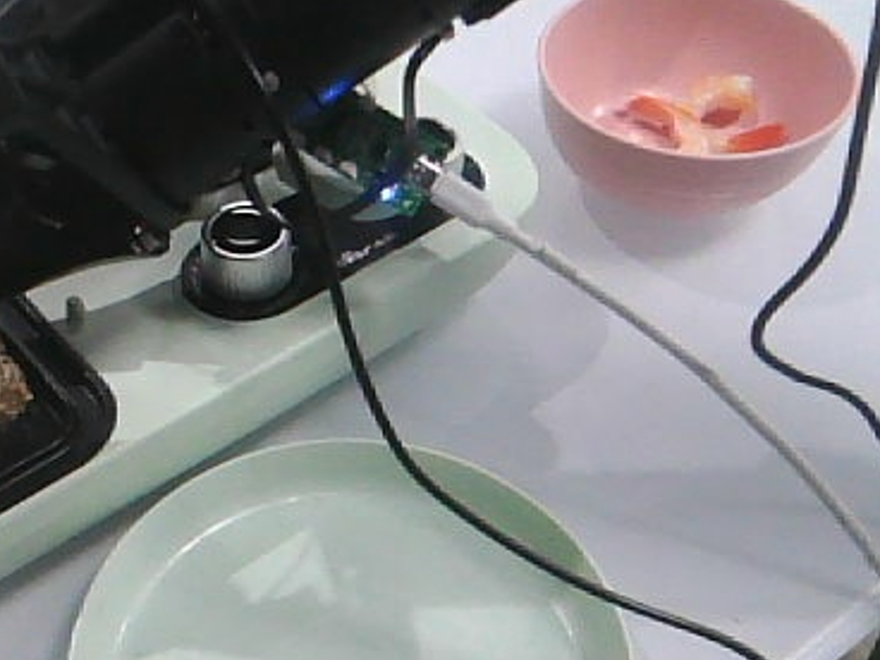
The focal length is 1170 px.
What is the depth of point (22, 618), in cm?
42.1
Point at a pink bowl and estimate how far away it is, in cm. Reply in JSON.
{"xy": [632, 39], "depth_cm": 55.5}
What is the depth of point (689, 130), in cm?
54.7
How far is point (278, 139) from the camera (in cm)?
34.1
